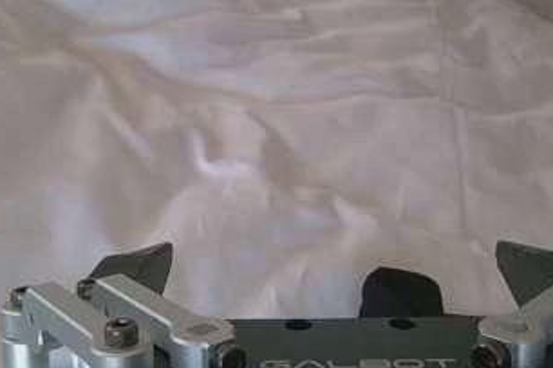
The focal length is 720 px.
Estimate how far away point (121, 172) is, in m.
0.416
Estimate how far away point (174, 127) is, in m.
0.491
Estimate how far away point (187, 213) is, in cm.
40.5
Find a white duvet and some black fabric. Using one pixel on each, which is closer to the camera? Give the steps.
White duvet: pixel (192, 58), depth: about 62.1 cm
Black fabric: pixel (396, 293), depth: about 38.5 cm
Depths: 38.5 < 62.1
Answer: black fabric
